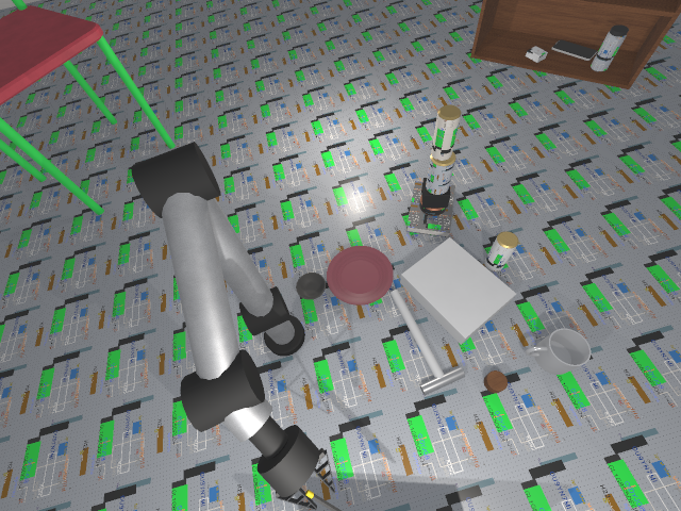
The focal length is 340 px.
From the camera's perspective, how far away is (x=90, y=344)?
3.289ft

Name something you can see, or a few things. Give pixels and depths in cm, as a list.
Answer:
- cylinder (495, 381): 80.9 cm
- can (501, 250): 89.3 cm
- plate (360, 275): 102.2 cm
- hammer (426, 351): 86.8 cm

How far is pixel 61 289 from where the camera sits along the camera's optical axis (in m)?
1.114

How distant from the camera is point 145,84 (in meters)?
1.682

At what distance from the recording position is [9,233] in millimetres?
1264

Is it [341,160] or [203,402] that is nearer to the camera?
[203,402]

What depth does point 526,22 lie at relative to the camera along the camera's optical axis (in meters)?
1.515

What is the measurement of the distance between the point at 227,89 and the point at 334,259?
1080 mm

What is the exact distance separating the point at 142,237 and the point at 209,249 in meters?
0.865

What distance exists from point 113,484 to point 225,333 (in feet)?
2.172

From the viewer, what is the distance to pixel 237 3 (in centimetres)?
202.4

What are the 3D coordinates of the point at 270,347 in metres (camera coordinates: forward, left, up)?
(0.905, 0.185, -0.244)

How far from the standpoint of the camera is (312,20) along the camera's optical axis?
6.006 ft

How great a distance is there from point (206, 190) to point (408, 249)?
699 mm

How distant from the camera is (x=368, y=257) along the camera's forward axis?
1044mm

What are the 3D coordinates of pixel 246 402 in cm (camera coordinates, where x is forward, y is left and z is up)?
(47.1, 13.0, -20.3)

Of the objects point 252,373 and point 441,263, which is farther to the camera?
point 441,263

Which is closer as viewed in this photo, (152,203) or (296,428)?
(152,203)
